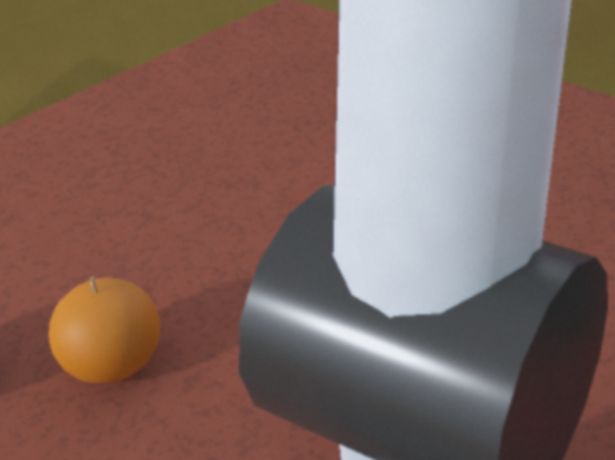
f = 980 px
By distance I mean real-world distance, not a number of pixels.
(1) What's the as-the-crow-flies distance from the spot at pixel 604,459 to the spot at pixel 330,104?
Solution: 17.5 inches.
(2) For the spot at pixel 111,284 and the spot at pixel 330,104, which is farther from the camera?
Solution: The spot at pixel 330,104.
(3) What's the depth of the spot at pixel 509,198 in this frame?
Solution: 12.7 inches.
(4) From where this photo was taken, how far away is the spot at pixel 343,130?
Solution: 13.2 inches.
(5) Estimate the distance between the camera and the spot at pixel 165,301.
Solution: 26.4 inches.
